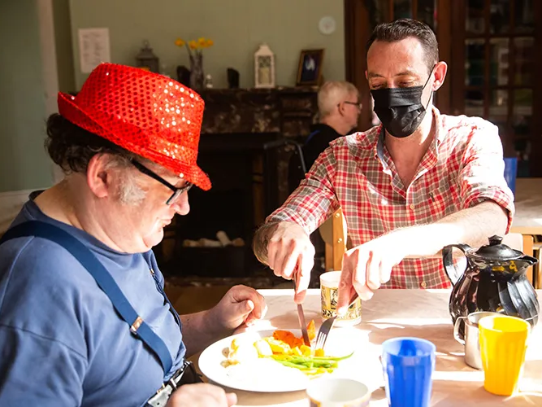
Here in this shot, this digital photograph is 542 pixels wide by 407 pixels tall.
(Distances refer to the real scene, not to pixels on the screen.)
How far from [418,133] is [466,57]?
295cm

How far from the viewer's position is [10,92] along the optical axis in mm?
5058

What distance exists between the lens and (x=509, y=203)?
1.52m

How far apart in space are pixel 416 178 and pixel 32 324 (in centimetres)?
121

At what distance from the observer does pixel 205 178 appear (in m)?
1.07

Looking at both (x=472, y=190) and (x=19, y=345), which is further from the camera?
(x=472, y=190)

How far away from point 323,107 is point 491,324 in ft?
9.74

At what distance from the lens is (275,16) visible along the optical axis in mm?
4555

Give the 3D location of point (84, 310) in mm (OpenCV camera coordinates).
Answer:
(-281, 161, 923)

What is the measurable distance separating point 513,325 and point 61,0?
4.74m

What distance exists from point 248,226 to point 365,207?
2.85 metres

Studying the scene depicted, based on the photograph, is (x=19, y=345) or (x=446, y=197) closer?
(x=19, y=345)

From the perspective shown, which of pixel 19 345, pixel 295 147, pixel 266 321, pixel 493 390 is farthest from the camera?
pixel 295 147

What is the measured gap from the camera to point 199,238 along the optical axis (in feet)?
15.8

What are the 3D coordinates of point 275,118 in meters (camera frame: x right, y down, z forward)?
(0.03, -0.65, 4.63)

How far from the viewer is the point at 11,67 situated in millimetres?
5030

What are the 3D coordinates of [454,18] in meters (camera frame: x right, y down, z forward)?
(1.35, -1.36, 4.43)

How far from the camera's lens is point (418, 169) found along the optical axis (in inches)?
70.3

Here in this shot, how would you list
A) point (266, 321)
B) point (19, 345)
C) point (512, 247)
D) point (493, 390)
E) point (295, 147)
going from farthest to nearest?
point (295, 147) > point (512, 247) > point (266, 321) > point (493, 390) > point (19, 345)

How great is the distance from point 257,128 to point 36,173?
2.03 m

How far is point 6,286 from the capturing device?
876mm

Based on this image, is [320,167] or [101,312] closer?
[101,312]

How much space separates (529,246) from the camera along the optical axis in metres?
2.01
